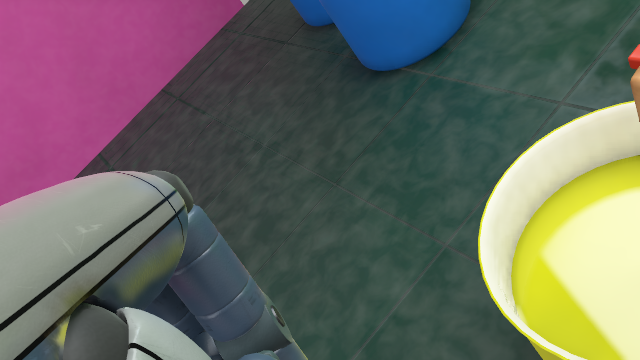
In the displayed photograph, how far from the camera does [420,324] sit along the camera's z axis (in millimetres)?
736

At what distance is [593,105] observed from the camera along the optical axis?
804 mm

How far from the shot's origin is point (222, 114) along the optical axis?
1.447m

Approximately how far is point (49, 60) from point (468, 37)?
49.91 inches

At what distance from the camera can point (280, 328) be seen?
14.3 centimetres

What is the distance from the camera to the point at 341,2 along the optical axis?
1.039 metres

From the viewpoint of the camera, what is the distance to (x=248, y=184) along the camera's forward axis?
3.848ft

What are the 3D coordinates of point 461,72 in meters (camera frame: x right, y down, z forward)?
(0.255, -0.194, 1.015)

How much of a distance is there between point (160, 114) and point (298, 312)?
1004 mm

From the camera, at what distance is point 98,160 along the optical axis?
67.76 inches

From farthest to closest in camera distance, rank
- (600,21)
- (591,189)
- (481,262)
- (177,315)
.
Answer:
(600,21) > (591,189) > (481,262) > (177,315)

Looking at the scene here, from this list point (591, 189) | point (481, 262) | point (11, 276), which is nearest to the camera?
point (11, 276)

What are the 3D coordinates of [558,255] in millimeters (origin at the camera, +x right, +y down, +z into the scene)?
(236, 75, 557)

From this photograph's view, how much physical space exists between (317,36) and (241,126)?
0.307 metres

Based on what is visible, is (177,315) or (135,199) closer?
(135,199)

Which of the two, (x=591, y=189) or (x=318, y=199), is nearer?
(x=591, y=189)

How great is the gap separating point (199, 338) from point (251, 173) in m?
1.045

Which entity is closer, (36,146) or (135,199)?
(135,199)

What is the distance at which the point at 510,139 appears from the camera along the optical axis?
0.850 meters

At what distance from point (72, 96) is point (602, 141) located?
1612 mm

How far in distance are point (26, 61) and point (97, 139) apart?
1.030ft

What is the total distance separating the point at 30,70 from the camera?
66.06 inches

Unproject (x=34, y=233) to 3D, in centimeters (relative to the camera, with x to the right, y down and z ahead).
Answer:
(-4.1, 0.8, 8.1)
